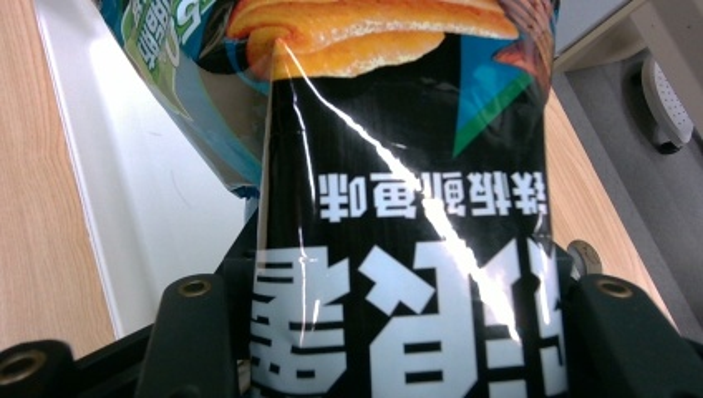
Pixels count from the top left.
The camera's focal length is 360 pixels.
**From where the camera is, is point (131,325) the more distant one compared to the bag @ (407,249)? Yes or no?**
yes

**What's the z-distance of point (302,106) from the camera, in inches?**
The camera is 2.4 in from point (302,106).

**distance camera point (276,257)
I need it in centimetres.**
Around 6.1 cm.

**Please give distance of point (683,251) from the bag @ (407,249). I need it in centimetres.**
About 186.0 cm.

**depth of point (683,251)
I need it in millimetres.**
Roughly 1391 mm.

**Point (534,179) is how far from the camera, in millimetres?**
63 mm, roughly.

